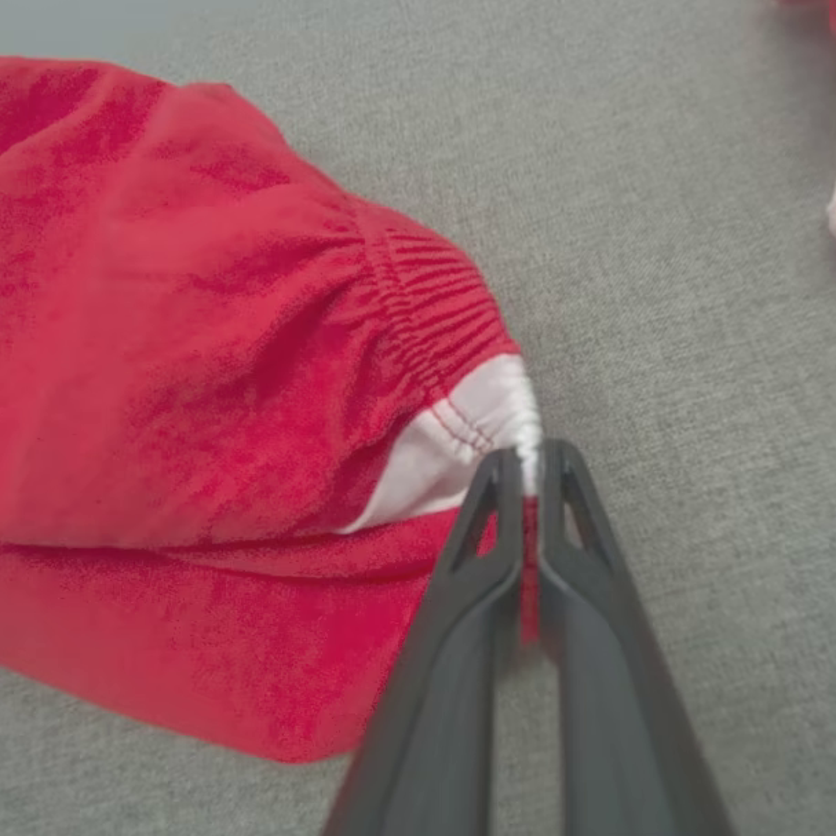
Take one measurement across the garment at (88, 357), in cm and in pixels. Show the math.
True span ≈ 13.9 cm
Endpoints: (88, 64), (88, 698)
Span in the image = 698 - 64 = 634 px
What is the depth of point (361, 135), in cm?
20.3
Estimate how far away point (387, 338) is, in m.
0.114
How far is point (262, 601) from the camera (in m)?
0.124
